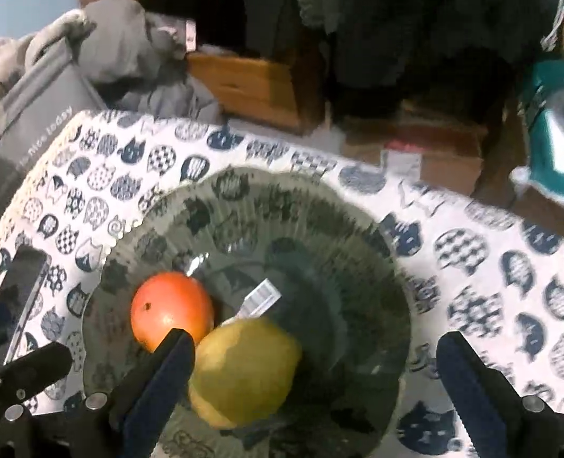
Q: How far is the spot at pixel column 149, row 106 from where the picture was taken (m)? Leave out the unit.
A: 0.707
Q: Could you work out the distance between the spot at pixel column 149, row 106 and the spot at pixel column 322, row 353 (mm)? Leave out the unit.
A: 715
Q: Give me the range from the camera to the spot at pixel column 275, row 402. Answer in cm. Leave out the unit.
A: 17.6
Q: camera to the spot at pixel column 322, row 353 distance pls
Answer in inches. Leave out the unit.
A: 8.6
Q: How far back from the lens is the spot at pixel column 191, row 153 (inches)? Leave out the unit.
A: 12.9
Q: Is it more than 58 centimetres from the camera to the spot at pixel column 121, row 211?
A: no
